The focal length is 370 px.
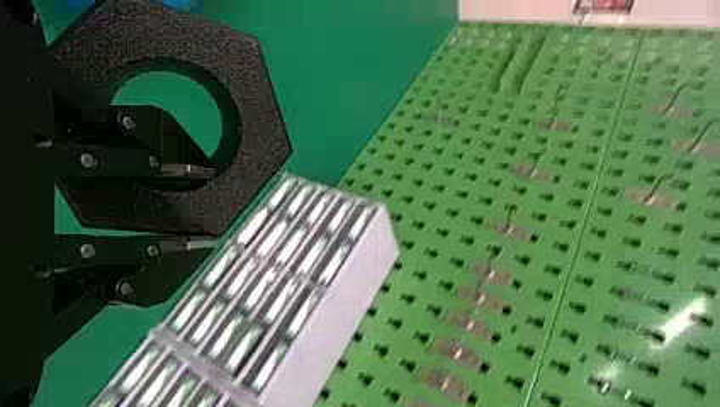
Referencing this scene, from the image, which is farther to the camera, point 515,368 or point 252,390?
point 515,368

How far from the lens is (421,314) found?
0.618m

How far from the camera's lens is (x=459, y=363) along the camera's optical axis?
0.557m

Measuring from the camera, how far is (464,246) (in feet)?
2.218

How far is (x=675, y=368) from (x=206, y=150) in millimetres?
720

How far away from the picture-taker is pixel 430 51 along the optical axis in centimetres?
105.0

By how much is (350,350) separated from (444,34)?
939 mm

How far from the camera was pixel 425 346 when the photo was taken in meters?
0.585

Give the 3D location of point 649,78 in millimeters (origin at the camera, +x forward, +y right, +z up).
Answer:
(819, 650, 290)

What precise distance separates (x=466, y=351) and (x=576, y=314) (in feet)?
0.587

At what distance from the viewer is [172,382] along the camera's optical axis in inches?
19.01

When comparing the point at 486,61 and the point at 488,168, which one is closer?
the point at 488,168

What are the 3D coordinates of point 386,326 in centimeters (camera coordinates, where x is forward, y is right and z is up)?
(62.1, 4.2, -20.3)

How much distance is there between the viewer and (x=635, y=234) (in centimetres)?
61.3

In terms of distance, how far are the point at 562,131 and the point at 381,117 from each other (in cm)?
41.4

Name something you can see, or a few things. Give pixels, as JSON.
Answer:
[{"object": "nut", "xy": [264, 109]}]

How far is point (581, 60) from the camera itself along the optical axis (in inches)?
35.97

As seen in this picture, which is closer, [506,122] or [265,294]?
[265,294]
